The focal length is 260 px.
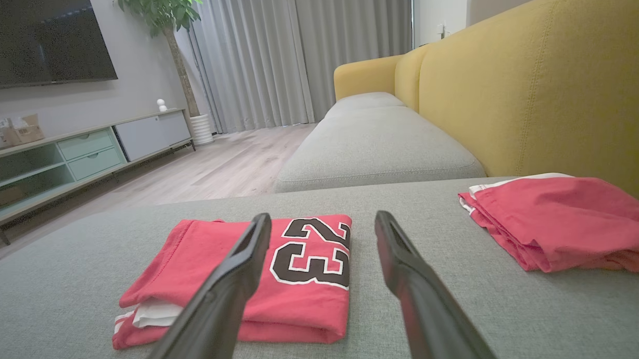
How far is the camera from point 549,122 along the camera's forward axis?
1.630 ft

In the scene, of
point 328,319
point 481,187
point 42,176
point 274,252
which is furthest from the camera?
point 42,176

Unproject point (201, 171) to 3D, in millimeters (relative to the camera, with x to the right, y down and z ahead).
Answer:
(-995, -66, 2168)

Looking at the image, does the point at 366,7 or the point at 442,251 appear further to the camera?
the point at 366,7

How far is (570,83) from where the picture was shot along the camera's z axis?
463 millimetres

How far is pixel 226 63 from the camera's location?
12.209ft

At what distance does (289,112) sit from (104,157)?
233.3 centimetres

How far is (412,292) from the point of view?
0.069 meters

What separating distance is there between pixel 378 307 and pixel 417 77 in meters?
1.596

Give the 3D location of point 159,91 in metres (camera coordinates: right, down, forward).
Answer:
(-1.868, -1.024, 3.045)

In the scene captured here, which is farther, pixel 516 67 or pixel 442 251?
pixel 516 67

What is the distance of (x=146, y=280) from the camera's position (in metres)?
0.246

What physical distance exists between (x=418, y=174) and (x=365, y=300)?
459 millimetres

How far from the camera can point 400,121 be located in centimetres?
104.2

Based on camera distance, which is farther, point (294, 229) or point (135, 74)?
point (135, 74)

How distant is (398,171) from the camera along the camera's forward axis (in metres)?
0.625

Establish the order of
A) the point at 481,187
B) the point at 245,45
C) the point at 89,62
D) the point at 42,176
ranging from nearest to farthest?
the point at 481,187
the point at 42,176
the point at 89,62
the point at 245,45

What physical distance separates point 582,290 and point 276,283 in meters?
0.261

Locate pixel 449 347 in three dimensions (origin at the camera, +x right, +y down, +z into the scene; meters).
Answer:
(0.028, 0.037, 0.052)

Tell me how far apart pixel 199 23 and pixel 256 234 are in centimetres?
440.5

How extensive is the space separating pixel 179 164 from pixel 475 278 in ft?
9.118

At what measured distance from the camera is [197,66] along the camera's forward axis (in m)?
3.782

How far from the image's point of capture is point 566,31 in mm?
451
